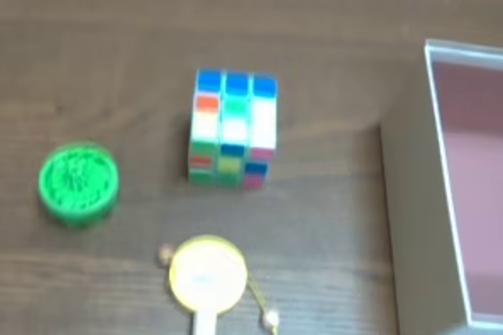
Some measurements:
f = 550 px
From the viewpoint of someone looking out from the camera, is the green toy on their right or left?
Left.
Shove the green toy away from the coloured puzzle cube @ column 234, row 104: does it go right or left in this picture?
Left.
